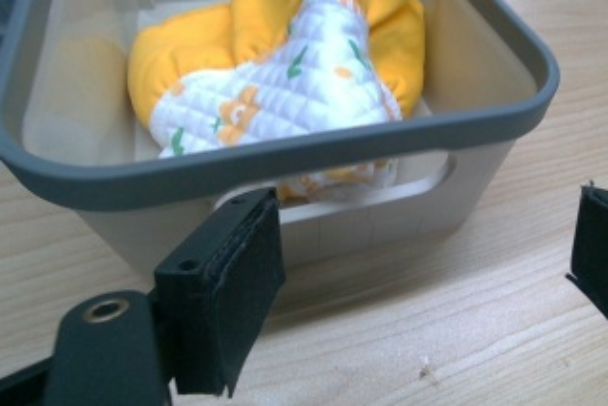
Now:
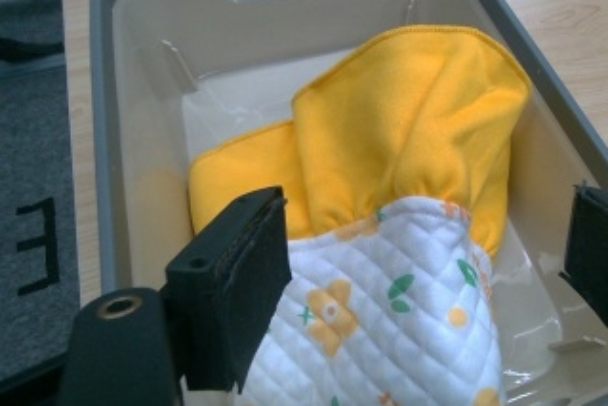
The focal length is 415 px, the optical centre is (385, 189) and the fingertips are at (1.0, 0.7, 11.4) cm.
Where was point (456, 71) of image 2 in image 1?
out of view
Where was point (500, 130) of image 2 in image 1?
out of view
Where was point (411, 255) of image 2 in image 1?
[309, 35]
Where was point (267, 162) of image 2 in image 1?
[203, 32]
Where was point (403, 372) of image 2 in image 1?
[291, 122]
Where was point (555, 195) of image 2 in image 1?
[466, 70]
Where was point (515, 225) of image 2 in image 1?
[428, 104]
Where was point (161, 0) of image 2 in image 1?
out of view
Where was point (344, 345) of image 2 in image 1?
[245, 133]
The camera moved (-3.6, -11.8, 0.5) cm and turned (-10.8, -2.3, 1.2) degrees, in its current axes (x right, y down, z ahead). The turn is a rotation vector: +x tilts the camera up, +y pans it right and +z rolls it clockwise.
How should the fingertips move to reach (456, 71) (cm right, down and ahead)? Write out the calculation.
In image 1: out of view, so can't triangulate
Depth by eye ≈ 16.7 cm
Right of the camera = (x - centre x) * depth / focal length = (456 - 385) * 16.7 / 415 = 2.9 cm
Down from the camera = (y - centre y) * depth / focal length = (71 - 189) * 16.7 / 415 = -4.7 cm
From the fingertips = (right, down, depth) - fingertips = (2.9, -4.7, 16.7) - (1.0, 0.7, 11.4) = (1.9, -5.4, 5.3) cm
Between the fingers? no
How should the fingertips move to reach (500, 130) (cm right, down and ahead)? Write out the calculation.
In image 1: out of view, so can't triangulate
Depth by eye ≈ 17.6 cm
Right of the camera = (x - centre x) * depth / focal length = (500 - 385) * 17.6 / 415 = 4.9 cm
Down from the camera = (y - centre y) * depth / focal length = (130 - 189) * 17.6 / 415 = -2.5 cm
From the fingertips = (right, down, depth) - fingertips = (4.9, -2.5, 17.6) - (1.0, 0.7, 11.4) = (3.9, -3.2, 6.2) cm
Between the fingers? no
